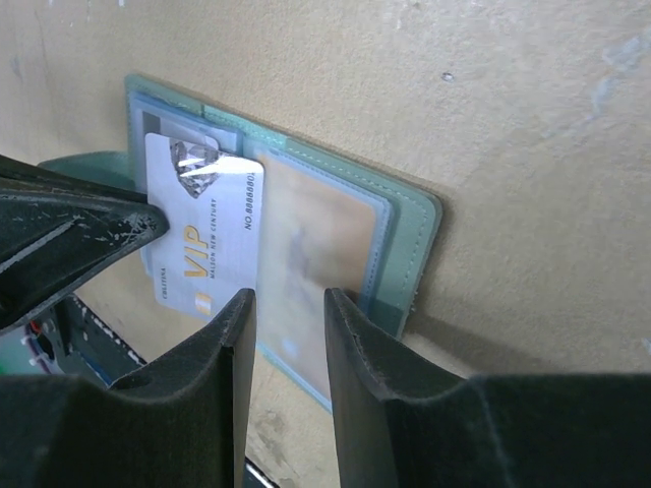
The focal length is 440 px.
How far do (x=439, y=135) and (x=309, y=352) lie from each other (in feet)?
0.336

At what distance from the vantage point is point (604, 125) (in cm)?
9.7

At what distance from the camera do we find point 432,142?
0.121 meters

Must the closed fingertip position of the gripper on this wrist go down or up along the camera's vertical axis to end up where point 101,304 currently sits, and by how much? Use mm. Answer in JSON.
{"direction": "down", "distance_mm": 29}

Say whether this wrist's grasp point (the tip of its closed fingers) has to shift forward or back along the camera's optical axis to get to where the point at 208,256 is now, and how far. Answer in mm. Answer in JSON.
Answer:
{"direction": "forward", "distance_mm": 40}

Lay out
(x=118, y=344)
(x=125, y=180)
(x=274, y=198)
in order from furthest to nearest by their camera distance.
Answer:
(x=118, y=344)
(x=125, y=180)
(x=274, y=198)

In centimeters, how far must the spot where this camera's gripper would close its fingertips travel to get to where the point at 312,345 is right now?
3.8

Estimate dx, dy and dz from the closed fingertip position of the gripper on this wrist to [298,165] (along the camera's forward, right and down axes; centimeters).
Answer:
(0.2, 0.3, -4.5)

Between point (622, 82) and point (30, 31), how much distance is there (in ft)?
0.974

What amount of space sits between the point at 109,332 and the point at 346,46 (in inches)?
11.70

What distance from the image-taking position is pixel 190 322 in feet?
0.801

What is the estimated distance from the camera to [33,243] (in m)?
0.164

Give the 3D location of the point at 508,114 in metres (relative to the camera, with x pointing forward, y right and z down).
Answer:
(0.108, 0.043, -0.031)

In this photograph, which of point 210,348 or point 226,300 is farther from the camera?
point 226,300

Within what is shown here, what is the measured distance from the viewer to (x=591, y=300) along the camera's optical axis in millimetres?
110

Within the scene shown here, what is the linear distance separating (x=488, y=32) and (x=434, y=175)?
3.7 centimetres

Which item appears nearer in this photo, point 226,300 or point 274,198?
point 274,198

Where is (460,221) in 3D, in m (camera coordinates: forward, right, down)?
(0.124, 0.037, -0.006)

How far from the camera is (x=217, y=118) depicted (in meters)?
0.166

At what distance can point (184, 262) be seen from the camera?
0.643 feet

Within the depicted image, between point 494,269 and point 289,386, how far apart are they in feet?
0.387

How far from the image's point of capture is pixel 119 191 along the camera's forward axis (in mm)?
179

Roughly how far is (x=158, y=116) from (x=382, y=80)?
104 mm

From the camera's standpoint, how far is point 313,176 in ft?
0.487

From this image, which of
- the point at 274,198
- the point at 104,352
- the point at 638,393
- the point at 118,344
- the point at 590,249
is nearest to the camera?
the point at 638,393

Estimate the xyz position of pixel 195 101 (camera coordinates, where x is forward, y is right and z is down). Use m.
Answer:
(0.174, -0.052, -0.057)

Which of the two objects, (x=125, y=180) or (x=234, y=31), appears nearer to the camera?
(x=234, y=31)
